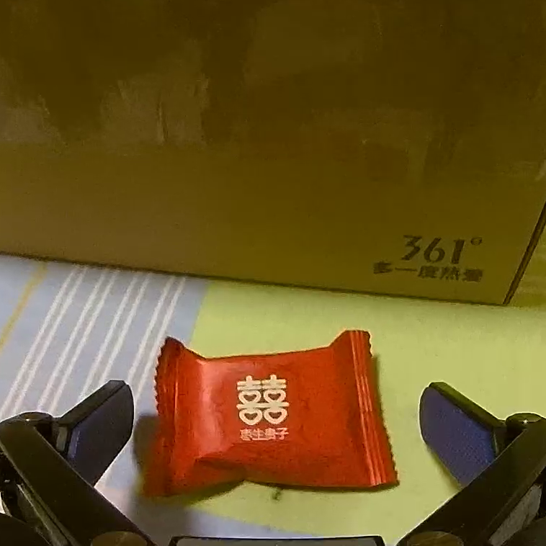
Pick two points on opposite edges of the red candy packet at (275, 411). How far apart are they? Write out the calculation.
True size: about 6.3 cm
Opposite edges: (158, 416), (378, 408)
Size in pixels = sqrt((378 - 158)^2 + (416 - 408)^2) = 220 px
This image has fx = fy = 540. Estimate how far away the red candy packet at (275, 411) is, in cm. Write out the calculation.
Depth = focal length * true size / size in pixels = 540 * 6.3 / 220 = 15.5 cm
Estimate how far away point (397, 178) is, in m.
0.141
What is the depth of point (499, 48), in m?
0.103
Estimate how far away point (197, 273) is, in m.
0.197
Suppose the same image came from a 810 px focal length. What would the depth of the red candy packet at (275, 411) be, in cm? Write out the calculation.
Depth = focal length * true size / size in pixels = 810 * 6.3 / 220 = 23.2 cm
